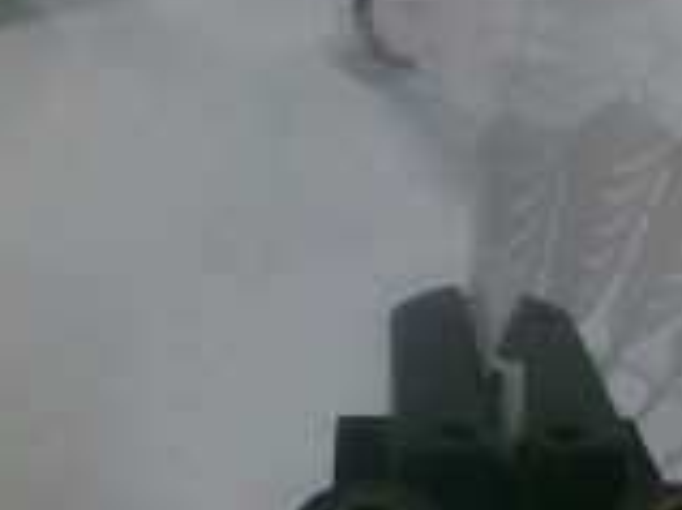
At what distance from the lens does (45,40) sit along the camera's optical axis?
275 millimetres

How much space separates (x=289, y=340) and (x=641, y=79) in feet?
0.377

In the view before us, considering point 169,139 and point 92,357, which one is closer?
point 92,357

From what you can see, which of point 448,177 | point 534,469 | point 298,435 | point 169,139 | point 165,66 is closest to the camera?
point 534,469

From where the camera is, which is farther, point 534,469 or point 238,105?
point 238,105

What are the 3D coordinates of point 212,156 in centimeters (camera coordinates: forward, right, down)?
(23.1, -3.1, -2.4)

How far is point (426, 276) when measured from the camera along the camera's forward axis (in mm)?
195

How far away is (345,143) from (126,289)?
6.5 cm

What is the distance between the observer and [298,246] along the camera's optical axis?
0.673 ft

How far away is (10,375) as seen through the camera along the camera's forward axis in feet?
0.614

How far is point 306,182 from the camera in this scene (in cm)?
22.1

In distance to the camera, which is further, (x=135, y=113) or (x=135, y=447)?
(x=135, y=113)

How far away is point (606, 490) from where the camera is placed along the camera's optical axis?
7.6 cm

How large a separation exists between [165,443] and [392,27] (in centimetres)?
11.9

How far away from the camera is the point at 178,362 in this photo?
0.608 feet

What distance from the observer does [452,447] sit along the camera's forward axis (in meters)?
0.079

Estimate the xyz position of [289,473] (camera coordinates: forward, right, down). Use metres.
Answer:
(0.164, -0.009, 0.039)

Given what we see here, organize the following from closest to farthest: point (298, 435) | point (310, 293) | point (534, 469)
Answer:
point (534, 469)
point (298, 435)
point (310, 293)

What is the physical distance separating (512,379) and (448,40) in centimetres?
14.4

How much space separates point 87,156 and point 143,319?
60mm

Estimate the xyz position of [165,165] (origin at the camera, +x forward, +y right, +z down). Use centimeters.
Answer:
(23.0, -4.2, -2.2)

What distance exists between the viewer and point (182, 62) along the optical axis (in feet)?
0.860
